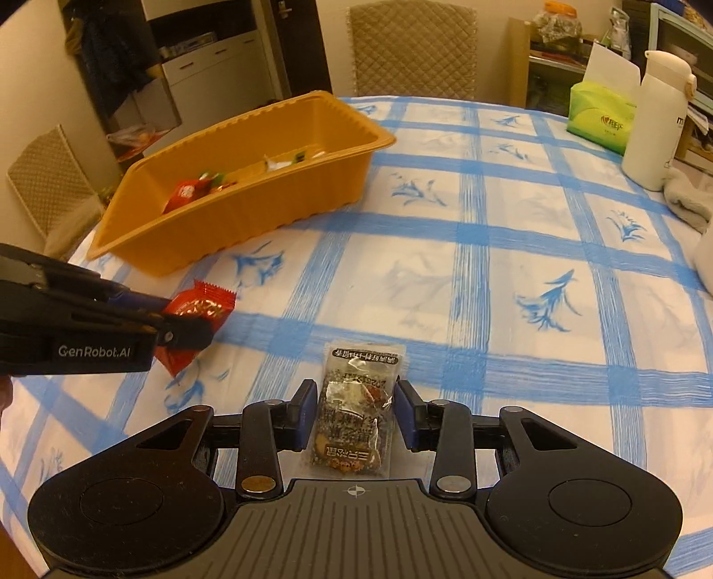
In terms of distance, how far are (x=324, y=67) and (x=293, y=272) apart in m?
3.064

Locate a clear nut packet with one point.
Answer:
(354, 414)

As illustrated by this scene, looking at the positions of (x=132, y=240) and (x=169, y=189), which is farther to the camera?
(x=169, y=189)

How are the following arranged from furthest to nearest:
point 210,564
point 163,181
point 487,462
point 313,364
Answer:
point 163,181
point 313,364
point 487,462
point 210,564

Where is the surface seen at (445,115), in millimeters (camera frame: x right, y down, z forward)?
(134, -287, 424)

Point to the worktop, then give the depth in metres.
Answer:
(513, 276), 0.221 metres

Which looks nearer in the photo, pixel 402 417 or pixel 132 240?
pixel 402 417

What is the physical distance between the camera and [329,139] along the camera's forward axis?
35.2cm

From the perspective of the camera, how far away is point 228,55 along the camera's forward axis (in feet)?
6.305

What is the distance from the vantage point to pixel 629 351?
16.8 centimetres

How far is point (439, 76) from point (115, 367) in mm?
1172

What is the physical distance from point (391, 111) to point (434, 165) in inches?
7.71

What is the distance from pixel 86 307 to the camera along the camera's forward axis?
0.096 metres

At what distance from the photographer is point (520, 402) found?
16.5cm

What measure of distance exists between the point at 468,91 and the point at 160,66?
1.902 metres

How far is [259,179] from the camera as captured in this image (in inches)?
8.67

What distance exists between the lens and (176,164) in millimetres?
346

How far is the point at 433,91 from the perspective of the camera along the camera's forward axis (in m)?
0.929

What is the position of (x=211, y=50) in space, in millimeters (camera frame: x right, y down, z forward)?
(-1072, -1925, 1762)
